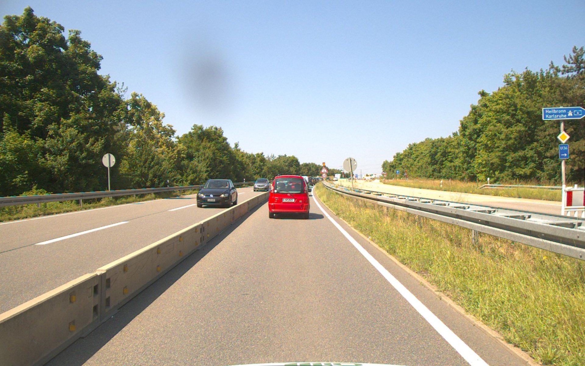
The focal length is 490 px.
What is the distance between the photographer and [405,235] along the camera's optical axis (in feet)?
36.9

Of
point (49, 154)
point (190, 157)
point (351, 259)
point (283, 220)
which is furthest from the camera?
point (190, 157)

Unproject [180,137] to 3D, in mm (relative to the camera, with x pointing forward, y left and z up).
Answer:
(72244, 17104, 5930)

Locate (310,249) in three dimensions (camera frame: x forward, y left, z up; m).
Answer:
(10.89, -0.29, -1.48)

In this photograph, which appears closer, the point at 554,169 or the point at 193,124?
the point at 554,169

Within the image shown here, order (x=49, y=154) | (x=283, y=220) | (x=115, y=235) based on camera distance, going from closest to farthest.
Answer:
(x=115, y=235)
(x=283, y=220)
(x=49, y=154)

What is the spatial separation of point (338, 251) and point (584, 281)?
5.99 m

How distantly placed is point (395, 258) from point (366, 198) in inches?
395

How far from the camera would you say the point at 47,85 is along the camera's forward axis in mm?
33444

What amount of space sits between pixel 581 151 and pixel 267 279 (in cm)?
4367

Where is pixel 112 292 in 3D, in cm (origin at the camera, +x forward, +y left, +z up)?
(554, 208, -120)

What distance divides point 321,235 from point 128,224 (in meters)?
6.72

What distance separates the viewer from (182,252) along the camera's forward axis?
894cm

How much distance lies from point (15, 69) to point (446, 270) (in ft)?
106

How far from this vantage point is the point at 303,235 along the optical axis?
13557 mm

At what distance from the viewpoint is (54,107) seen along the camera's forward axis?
32.5 meters

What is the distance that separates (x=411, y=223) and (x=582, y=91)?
114 feet

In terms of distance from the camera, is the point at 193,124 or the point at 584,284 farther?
the point at 193,124

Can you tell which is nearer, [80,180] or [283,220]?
[283,220]

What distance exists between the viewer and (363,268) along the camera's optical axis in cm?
864

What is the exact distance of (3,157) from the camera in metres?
27.0

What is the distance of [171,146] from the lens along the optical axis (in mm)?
60753

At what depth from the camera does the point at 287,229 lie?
15295 millimetres
